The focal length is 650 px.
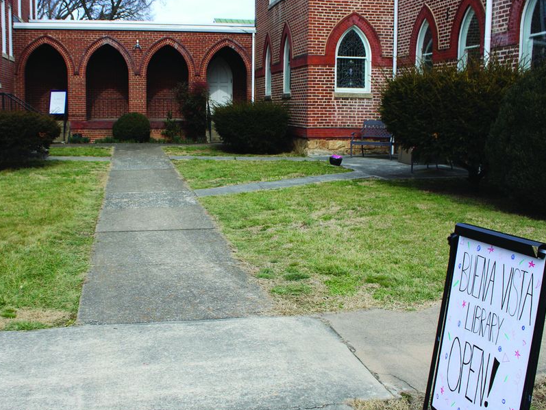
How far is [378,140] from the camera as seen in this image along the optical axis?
19.0 meters

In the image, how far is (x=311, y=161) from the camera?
17472 millimetres

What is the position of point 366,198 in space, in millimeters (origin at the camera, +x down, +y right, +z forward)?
(-111, 1583, 11229)

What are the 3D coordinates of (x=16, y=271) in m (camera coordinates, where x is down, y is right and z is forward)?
(0.66, -2.57, 6.45)

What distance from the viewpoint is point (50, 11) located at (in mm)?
49829

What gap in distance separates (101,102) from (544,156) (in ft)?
76.2

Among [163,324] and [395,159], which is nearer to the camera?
[163,324]

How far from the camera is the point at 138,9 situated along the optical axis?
166 ft

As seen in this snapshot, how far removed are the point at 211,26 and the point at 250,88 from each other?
3.23m

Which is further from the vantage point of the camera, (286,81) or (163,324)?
(286,81)

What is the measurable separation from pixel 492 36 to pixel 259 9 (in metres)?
13.5

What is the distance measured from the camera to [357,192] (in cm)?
1196

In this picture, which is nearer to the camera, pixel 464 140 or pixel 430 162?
pixel 464 140

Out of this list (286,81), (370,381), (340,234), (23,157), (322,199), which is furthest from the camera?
(286,81)

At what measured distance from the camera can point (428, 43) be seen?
17.4m

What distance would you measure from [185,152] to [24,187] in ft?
28.8

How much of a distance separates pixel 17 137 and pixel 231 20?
66.7 ft

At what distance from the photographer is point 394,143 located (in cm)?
1303

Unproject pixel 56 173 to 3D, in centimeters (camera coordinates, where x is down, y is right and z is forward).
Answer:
(-74, -503, 1499)

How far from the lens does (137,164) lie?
56.7 feet

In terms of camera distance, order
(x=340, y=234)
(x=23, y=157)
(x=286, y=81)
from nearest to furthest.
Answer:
1. (x=340, y=234)
2. (x=23, y=157)
3. (x=286, y=81)

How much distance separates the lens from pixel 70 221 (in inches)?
361

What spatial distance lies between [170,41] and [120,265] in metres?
21.9
